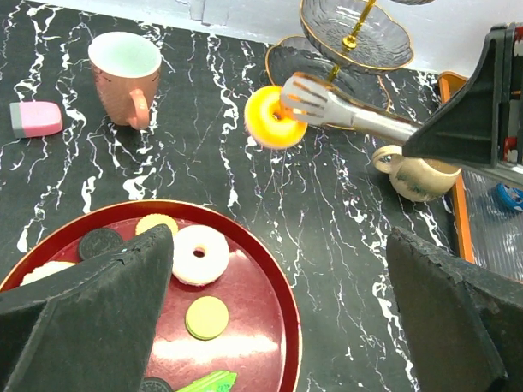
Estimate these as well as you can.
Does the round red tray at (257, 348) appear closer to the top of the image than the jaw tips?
nope
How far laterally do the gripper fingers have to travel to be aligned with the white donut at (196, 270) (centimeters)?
left 9.3 centimeters
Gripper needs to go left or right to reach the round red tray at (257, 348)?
left
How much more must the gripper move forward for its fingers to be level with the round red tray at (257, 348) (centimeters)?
4.3 centimeters
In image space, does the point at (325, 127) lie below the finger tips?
nope
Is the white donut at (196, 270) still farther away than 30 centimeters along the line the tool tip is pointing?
nope
